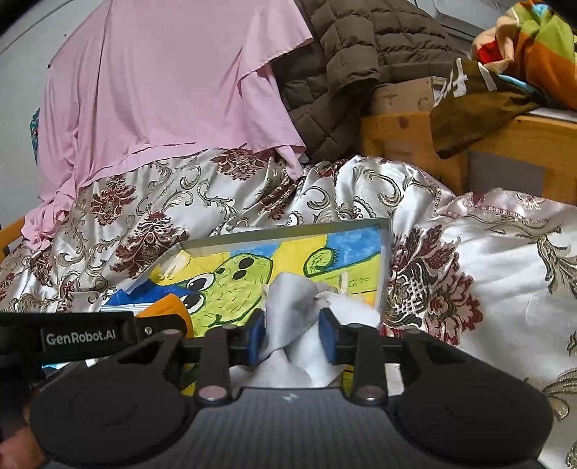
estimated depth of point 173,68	77 cm
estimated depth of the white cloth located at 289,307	13 cm
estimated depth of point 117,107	77 cm
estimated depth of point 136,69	73 cm
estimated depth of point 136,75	73 cm
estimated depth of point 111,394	5 cm
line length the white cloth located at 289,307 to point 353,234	19 cm
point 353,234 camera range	30 cm
